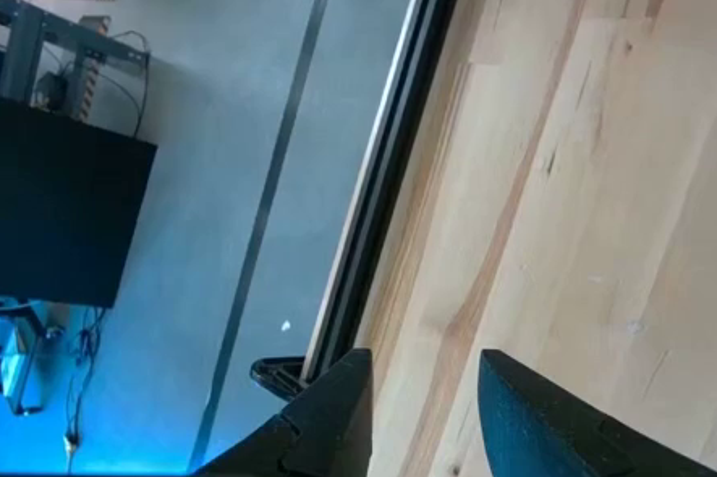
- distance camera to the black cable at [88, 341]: 109.3 inches
